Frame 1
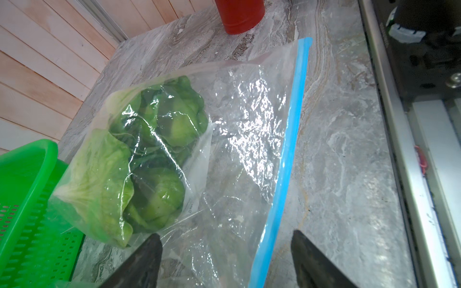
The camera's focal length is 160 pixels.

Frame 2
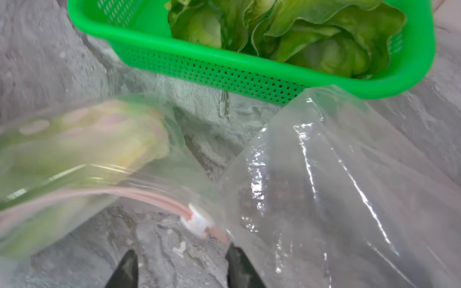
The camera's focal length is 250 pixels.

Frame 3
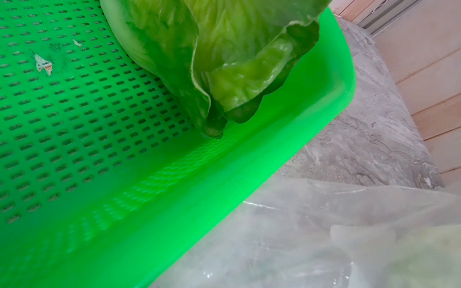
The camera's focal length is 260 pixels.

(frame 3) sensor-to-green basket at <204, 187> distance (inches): 3.7
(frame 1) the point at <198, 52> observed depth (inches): 14.4
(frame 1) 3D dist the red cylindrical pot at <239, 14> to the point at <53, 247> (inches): 18.2
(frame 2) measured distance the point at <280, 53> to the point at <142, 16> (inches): 9.7
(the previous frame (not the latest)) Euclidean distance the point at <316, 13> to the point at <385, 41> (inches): 2.5
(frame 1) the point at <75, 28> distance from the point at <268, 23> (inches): 24.1
